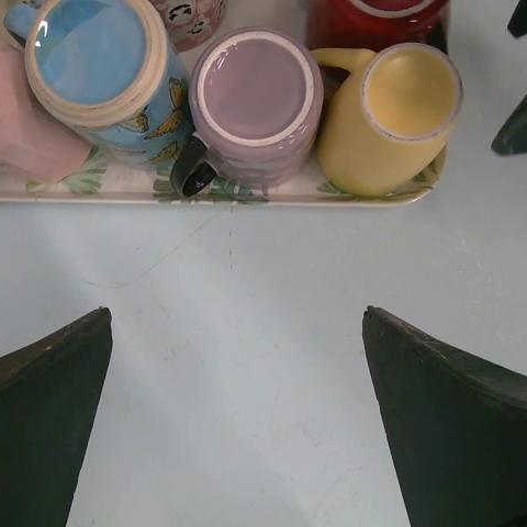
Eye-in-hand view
If a printed copy of the photo were rotated by 180 degrees once, where would the tray at [104, 180] be, left or right?
right
Scanning the gripper left-to-right across the camera view, does it line up with the yellow-green mug before or after crossing where it is now?
after
Would pulling the tray at [104, 180] to the right bring it closer to the centre of the photo?
yes
